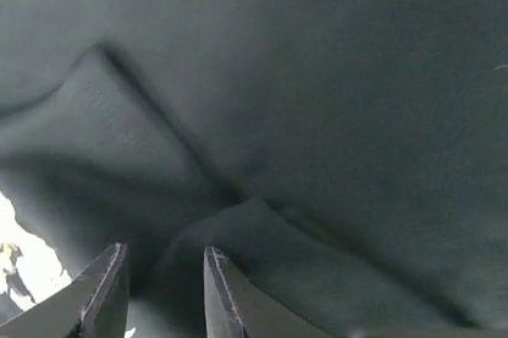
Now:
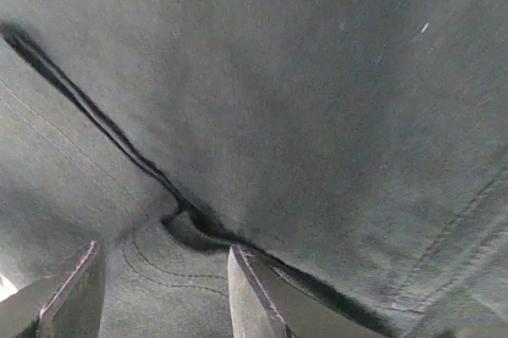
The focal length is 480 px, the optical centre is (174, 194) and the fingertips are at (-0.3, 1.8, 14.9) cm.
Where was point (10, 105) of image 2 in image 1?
[100, 114]
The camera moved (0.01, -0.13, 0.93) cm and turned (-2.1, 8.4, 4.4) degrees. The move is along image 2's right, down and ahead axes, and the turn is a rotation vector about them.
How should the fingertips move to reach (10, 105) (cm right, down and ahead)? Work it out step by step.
In image 1: (100, 114)
Lens distortion: small
Corrected for the turn = (100, 114) rotated by (2.1, -8.4, -4.4) degrees = (18, 102)
Shift in x = 18 - 10 = 8 px, too small to triangulate
Depth ≈ 16.3 cm
Right of the camera = (x - centre x) × depth / focal length = (10 - 174) × 16.3 / 480 = -5.6 cm
Down from the camera = (y - centre y) × depth / focal length = (105 - 194) × 16.3 / 480 = -3.0 cm
From the fingertips = (right, down, depth) - fingertips = (-5.6, -3.0, 16.3) - (-0.3, 1.8, 14.9) = (-5.3, -4.8, 1.4) cm
If I closed now, would that point be between the fingertips? no
